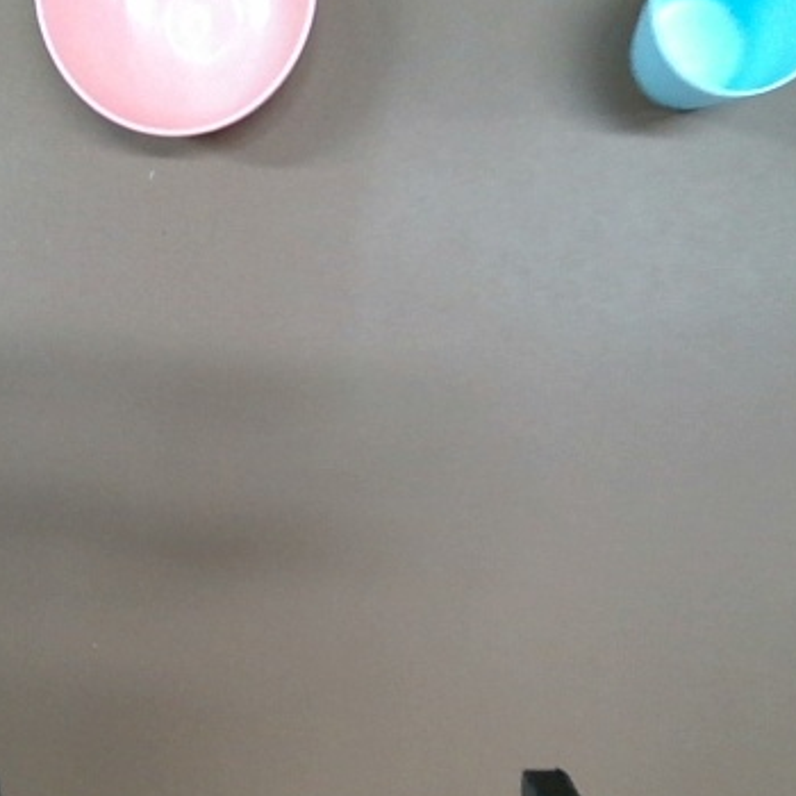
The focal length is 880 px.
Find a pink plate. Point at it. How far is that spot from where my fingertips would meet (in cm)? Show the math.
Where the fingertips would meet: pixel (265, 783), depth ≈ 16.4 cm
Pink plate: pixel (173, 17), depth ≈ 45.3 cm
Forward = object depth - fingertip depth = 45.3 - 16.4 = 28.9 cm
Right of the fingertips ≈ -6.7 cm
Down from the fingertips ≈ -29.1 cm
Distance = sqrt(forward^2 + right^2 + down^2) = sqrt(28.9^2 + (-6.7)^2 + (-29.1)^2) = 41.6 cm
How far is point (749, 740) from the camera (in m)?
0.503
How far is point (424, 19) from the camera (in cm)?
45.3
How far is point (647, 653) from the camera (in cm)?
50.0
